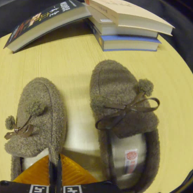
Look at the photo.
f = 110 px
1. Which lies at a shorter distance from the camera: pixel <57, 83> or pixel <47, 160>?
Pixel <47, 160>
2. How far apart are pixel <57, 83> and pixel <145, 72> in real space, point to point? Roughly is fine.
About 20 cm
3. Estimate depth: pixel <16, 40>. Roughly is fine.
About 22 cm
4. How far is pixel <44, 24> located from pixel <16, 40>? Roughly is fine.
About 10 cm
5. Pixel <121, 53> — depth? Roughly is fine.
About 26 cm
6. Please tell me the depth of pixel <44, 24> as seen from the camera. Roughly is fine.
About 21 cm
